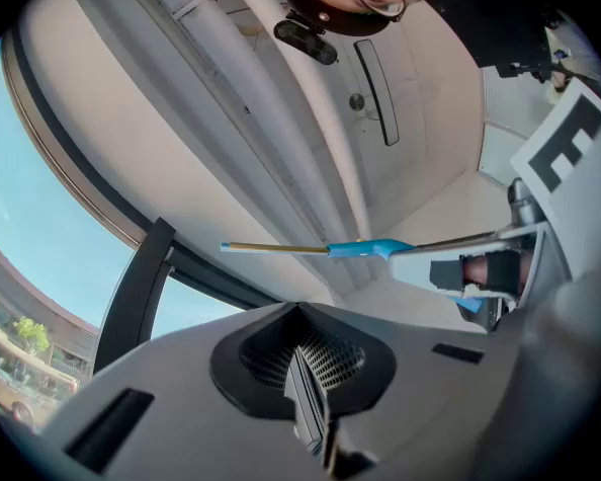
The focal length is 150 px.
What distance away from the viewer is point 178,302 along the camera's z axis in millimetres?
496

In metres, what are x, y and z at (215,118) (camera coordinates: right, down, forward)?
(-0.288, -0.408, 0.385)

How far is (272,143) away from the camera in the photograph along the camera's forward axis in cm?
54.2

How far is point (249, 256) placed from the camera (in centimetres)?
60.4

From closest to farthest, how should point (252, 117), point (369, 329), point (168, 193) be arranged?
point (369, 329)
point (168, 193)
point (252, 117)

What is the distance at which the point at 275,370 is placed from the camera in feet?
0.277

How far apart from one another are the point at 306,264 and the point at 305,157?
0.523m

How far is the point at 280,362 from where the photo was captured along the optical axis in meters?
0.090

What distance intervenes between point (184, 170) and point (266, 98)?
39.5cm

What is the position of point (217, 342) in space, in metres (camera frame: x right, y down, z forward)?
(-0.037, 0.047, 0.057)

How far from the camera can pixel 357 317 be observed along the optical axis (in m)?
0.083

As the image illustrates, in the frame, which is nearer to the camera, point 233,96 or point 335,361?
point 335,361

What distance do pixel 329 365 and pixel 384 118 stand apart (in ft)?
3.728

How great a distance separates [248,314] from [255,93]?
65.7cm

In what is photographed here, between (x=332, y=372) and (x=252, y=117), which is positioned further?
(x=252, y=117)

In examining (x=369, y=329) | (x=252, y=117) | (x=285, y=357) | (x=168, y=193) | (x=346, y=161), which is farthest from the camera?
(x=346, y=161)

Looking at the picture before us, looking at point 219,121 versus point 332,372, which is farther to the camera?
point 219,121

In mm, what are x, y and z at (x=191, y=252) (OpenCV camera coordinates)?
(-374, 46, 460)

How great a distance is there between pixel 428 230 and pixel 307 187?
1.429 meters

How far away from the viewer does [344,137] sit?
518 millimetres

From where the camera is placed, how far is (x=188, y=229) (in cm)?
42.7

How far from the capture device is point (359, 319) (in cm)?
8.0

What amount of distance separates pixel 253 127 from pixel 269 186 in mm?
256
